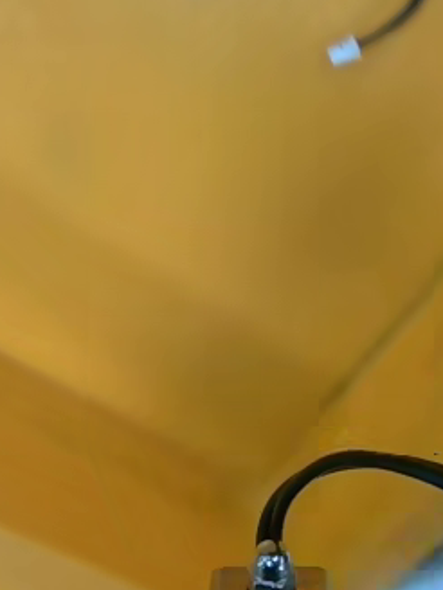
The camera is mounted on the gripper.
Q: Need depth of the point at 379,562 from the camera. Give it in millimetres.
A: That's 195 mm.
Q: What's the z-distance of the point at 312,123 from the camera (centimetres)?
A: Somewhere near 20.9 cm.
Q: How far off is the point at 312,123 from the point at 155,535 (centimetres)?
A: Straight line: 13.5 cm.
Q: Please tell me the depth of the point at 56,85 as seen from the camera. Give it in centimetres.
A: Roughly 20.6 cm.
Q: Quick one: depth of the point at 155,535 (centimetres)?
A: I'd estimate 22.0 cm.
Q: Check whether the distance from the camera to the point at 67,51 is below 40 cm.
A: Yes.
